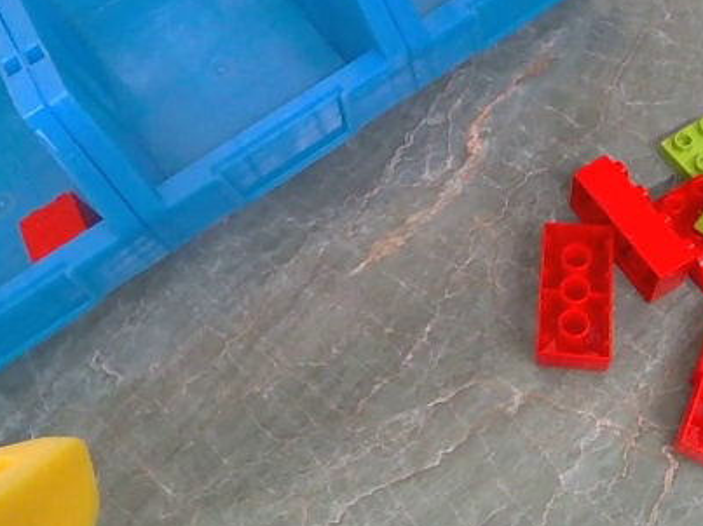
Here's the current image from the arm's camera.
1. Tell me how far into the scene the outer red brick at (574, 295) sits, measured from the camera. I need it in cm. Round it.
30
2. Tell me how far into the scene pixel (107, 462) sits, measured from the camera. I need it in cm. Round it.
34
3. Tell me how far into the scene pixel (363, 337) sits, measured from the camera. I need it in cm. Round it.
34
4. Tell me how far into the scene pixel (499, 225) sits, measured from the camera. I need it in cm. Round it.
35
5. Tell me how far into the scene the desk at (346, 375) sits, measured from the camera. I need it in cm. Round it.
33
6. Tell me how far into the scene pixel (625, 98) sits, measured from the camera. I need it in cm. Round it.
36
